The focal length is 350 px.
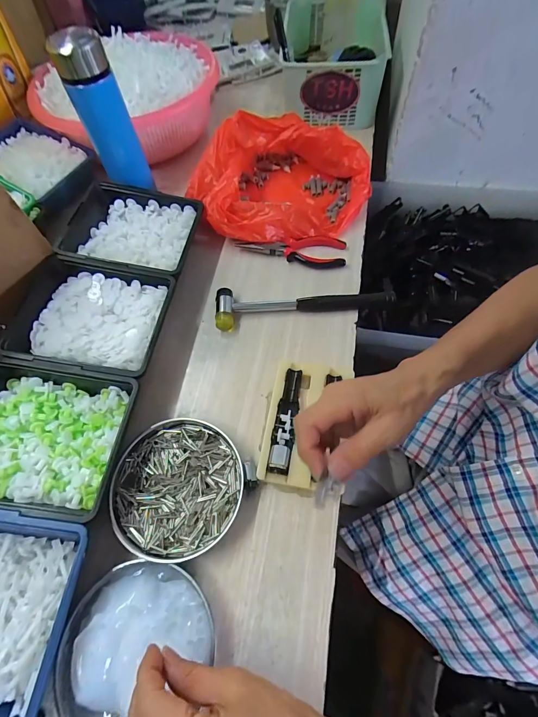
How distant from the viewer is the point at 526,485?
1.102 ft

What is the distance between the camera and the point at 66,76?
0.424 meters

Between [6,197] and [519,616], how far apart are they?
67.3 cm

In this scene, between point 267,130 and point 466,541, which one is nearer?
point 466,541

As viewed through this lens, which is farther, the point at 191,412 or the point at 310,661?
the point at 191,412

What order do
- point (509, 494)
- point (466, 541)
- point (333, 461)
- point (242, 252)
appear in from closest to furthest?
point (333, 461)
point (509, 494)
point (466, 541)
point (242, 252)

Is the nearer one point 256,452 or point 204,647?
point 204,647

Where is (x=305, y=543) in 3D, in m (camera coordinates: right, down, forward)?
(0.036, 0.183, 0.341)

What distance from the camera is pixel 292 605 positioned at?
1.036 feet

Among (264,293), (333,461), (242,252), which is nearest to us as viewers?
(333,461)

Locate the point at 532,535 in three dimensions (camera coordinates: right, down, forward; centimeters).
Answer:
(24.7, 16.6, 32.4)

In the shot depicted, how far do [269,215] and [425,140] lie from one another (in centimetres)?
34.9

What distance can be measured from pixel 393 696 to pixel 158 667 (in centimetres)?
60.2

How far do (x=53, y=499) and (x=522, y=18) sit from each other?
32.16 inches

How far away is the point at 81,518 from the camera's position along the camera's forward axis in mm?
314

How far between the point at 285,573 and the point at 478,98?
72.8 centimetres

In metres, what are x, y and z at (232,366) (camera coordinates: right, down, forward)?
(-0.046, 0.011, 0.439)

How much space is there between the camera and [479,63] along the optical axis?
50.6 centimetres

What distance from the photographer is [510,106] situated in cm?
55.4

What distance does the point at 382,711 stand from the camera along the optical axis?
25.72 inches

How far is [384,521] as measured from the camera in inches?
16.79

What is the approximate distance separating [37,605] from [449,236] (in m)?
0.796

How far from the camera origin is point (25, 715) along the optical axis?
25.9 cm
